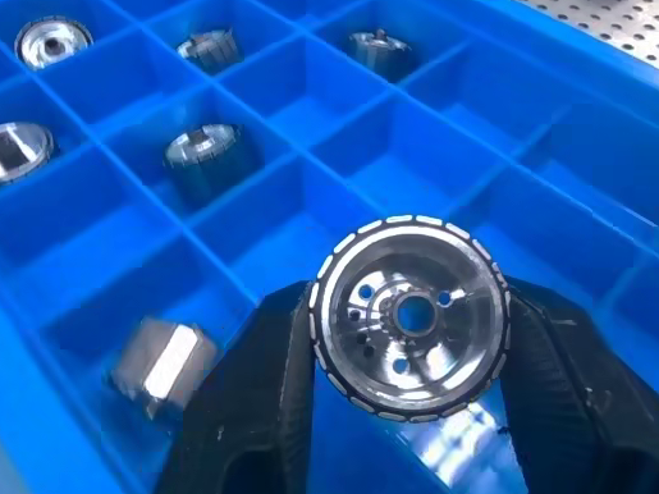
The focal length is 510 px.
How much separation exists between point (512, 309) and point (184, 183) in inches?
5.83

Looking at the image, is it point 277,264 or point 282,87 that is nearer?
point 277,264

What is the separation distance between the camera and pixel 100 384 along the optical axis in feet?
0.542

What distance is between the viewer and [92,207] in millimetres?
200

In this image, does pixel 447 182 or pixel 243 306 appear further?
pixel 447 182

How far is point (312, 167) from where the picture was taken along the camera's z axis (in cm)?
18.8

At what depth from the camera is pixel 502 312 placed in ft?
0.305

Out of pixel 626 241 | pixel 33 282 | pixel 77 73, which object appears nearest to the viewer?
pixel 626 241

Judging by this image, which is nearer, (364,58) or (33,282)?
(33,282)

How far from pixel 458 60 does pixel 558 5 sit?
166 millimetres

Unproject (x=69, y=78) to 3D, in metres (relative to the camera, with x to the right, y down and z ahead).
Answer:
(-0.115, -0.075, 0.225)

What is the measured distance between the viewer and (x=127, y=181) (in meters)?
0.187

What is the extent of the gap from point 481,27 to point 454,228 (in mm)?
155

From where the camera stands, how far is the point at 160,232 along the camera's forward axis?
0.196 metres

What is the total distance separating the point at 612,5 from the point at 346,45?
8.52 inches

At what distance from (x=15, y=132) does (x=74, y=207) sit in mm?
45

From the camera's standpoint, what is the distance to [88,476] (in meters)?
0.104

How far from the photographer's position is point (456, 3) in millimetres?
221

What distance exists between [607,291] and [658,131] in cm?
6.5

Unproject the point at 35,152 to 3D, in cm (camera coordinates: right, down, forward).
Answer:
(-11.8, -3.8, 20.4)

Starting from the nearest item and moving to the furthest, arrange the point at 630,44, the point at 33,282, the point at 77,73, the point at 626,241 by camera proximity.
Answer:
the point at 626,241 → the point at 33,282 → the point at 77,73 → the point at 630,44

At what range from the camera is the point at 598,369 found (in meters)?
0.068

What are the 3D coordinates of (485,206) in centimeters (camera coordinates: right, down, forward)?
(6.1, -1.6, 19.5)
